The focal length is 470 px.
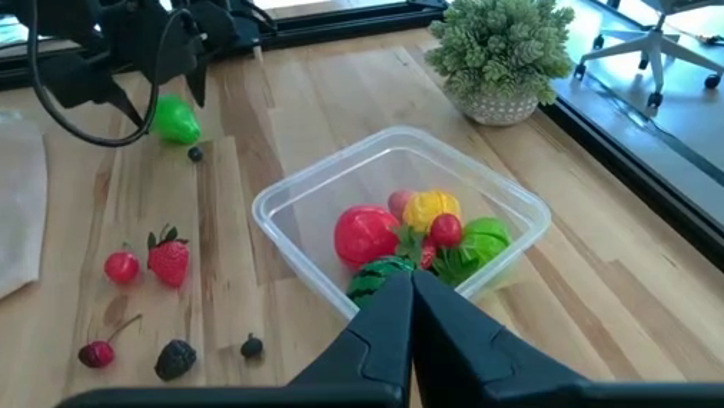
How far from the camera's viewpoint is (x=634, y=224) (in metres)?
0.416

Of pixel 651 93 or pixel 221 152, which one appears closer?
pixel 221 152

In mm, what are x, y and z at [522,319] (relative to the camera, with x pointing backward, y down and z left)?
(-345, 87, -120)

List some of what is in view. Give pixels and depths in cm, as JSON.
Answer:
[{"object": "cherry", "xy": [95, 352], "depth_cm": 31.9}, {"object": "strawberry", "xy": [169, 258], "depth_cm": 37.3}, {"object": "red ball", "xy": [120, 266], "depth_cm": 37.3}]

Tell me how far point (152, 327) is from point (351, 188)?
21.7 centimetres

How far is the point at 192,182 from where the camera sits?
0.482 meters

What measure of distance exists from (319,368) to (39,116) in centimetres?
68.0

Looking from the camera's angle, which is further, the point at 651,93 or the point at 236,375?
the point at 651,93

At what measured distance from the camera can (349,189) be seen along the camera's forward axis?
46.5 centimetres

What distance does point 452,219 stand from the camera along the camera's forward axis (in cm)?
34.7

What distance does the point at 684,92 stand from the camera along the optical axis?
2474 mm

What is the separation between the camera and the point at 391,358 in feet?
0.213

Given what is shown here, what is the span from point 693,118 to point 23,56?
8.768 ft

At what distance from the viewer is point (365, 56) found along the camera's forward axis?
0.694 meters

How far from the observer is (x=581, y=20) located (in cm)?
330.0

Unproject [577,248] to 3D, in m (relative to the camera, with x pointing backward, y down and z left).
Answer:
(-0.396, 0.038, -0.185)

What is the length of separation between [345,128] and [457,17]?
0.170m
